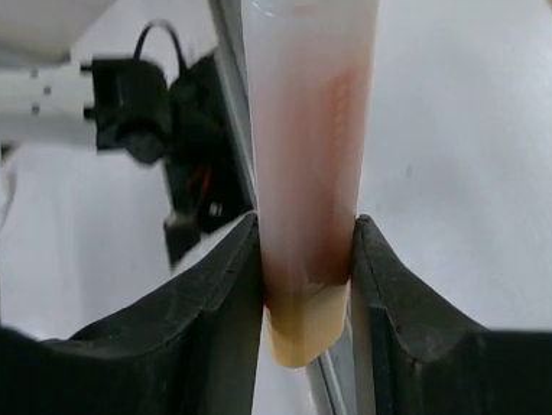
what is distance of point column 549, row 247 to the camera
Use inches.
15.0 in
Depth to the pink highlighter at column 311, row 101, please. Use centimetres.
8.8 cm
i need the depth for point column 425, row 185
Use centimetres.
45.1 cm
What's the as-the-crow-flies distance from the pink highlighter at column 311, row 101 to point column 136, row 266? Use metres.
0.617 m
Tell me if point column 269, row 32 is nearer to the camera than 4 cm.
no
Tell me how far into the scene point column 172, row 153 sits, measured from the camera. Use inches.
22.4 in
